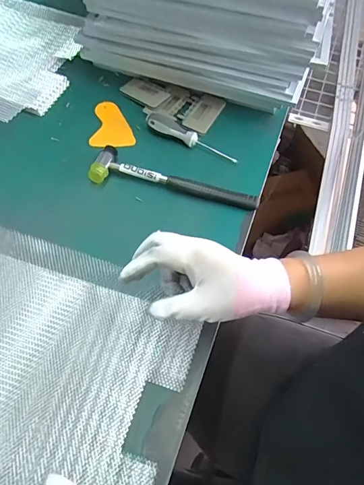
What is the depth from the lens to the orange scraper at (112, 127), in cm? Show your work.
Edge pixels: (88, 141), (136, 141)
True span parallel to the image plane ≈ 7.9 cm
Apparent span = 136 − 88 = 48 px
Focal length ≈ 380 px
Depth = focal length × true span ÷ apparent span = 380 × 7.9 ÷ 48 = 62.5 cm
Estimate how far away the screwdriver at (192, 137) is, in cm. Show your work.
Edge pixels: (146, 116), (237, 160)
True span parallel to the image plane ≈ 15.7 cm
Apparent span = √((237 − 146)² + (160 − 116)²) = 101 px
Depth = focal length × true span ÷ apparent span = 380 × 15.7 ÷ 101 = 59.1 cm
